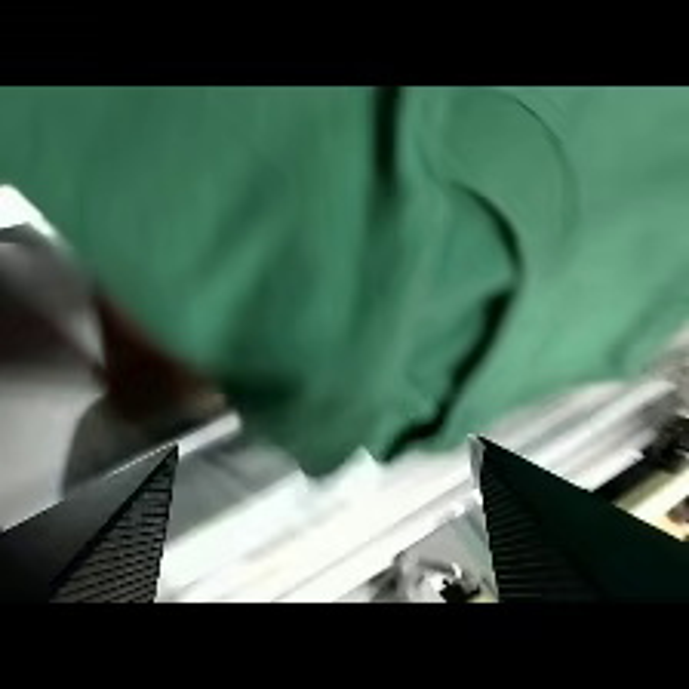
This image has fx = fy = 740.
depth to point <595, 389> = 405 millimeters
point <573, 401>–point <530, 438> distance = 30 millimeters
depth at point <432, 530> = 409 millimeters
line length point <598, 426> to point <595, 389> = 50 millimeters
range to point <598, 426> = 445 millimeters
